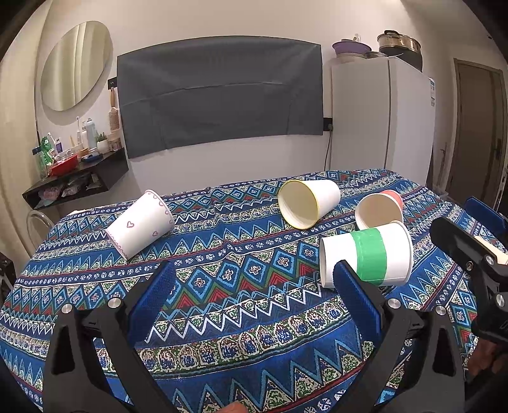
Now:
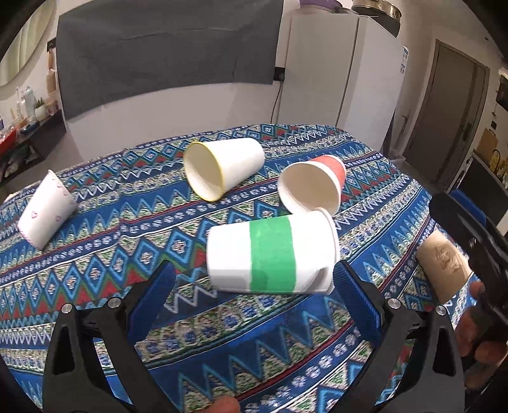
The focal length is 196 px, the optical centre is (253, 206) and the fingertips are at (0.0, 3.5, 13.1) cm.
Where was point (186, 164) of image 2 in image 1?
[280, 199]
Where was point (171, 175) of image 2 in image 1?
[262, 210]
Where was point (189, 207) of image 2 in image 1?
[286, 234]
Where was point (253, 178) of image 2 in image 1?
[331, 213]
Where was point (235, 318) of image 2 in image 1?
[337, 311]
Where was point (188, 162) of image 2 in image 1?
[282, 198]
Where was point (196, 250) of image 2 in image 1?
[298, 264]
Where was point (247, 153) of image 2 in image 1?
[330, 191]
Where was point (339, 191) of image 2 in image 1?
[402, 216]
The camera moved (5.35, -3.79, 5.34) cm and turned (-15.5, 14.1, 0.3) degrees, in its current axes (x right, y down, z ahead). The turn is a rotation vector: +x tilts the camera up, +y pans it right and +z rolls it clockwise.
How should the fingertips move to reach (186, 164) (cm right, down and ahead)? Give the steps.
Match in image 1: (280, 199)
Lens distortion: too large to triangulate
Depth ~ 23.6 cm
Right of the camera ~ -8.5 cm
Down from the camera ~ -5.5 cm
Offset = (right, down, depth) - fingertips = (-8.5, -5.5, 23.6) - (0.0, 3.5, 13.1) = (-8.5, -9.0, 10.5) cm
Would the fingertips close on that exact spot? no
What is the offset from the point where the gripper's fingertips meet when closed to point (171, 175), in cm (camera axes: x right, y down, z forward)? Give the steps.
Match in image 1: (262, 210)
Lens distortion: too large to triangulate
Depth ~ 26.6 cm
Right of the camera ~ -11.9 cm
Down from the camera ~ -4.6 cm
Offset = (right, down, depth) - fingertips = (-11.9, -4.6, 26.6) - (0.0, 3.5, 13.1) = (-11.9, -8.1, 13.5) cm
Would the fingertips close on that exact spot? no
